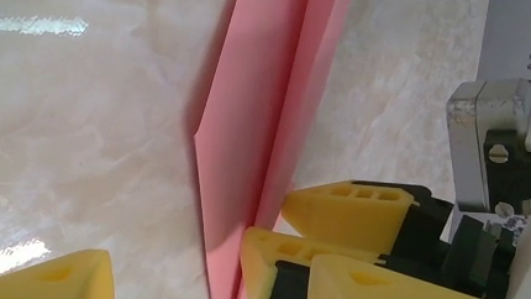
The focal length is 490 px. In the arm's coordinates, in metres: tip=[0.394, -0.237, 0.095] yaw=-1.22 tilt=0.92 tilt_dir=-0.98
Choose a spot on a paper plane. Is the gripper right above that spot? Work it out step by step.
Paper plane: pixel (259, 95)
Spot straight below the gripper: (3, 171)
Error right in the picture ≈ 0.127 m
Error up in the picture ≈ -0.003 m
Picture right, in the arm's axes = (cos(yaw), sin(yaw)) = (cos(-1.22), sin(-1.22)) = (0.344, -0.939)
Picture up, in the arm's axes = (-sin(yaw), cos(yaw)) = (0.939, 0.344)
Move = error right × picture right + error up × picture up = 0.127 × (0.344, -0.939) + (-0.003) × (0.939, 0.344) = (0.041, -0.120) m
New position = tip + move = (0.394, -0.237) + (0.041, -0.120) = (0.435, -0.357) m
Length of the move = √(0.041² + (-0.120)²) = 0.127 m
Lined up (within 0.02 m)? 0.127 ≥ 0.02, so no
